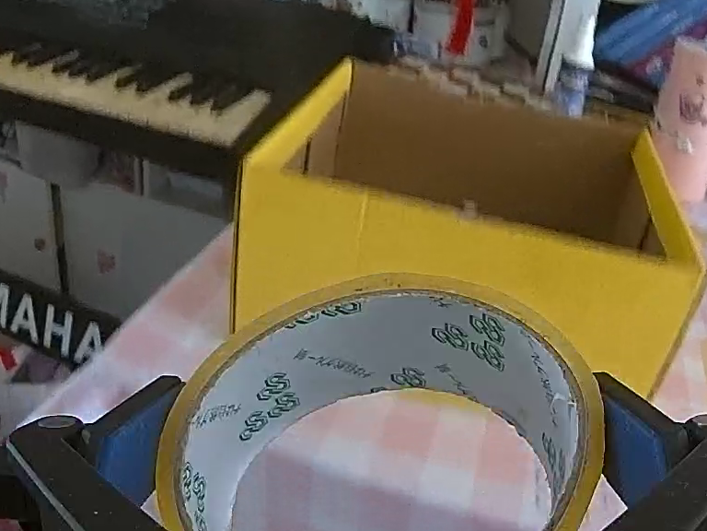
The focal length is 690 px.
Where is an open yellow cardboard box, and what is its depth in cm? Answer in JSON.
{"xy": [457, 244], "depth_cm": 33.0}
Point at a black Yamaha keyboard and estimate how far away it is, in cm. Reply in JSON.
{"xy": [63, 44], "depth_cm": 75.9}
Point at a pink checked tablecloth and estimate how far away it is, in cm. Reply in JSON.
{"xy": [431, 466], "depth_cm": 33.6}
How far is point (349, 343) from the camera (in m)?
0.146
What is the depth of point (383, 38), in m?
0.847
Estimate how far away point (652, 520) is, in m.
0.069
